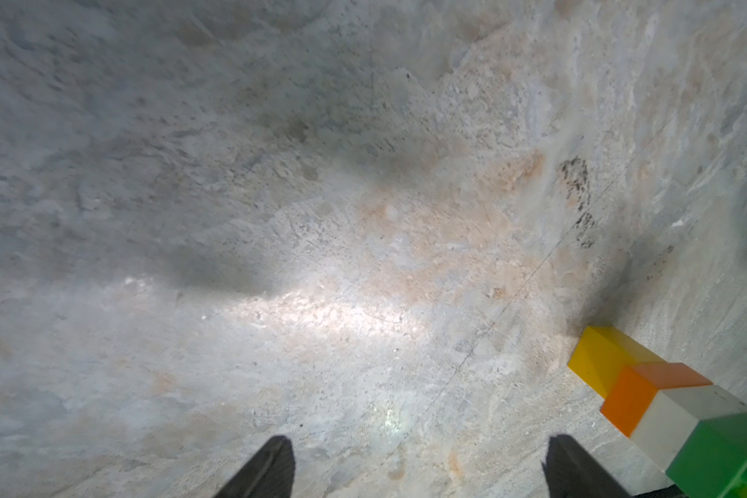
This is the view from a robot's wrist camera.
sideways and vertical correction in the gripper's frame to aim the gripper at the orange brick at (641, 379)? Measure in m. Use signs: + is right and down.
[0.120, 0.042]
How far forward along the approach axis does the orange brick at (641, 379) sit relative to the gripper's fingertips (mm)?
67
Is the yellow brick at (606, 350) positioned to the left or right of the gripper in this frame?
right
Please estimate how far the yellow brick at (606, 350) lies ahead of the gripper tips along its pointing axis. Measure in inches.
3.8
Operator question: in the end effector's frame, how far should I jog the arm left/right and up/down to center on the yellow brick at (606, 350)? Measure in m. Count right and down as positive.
[0.119, 0.051]
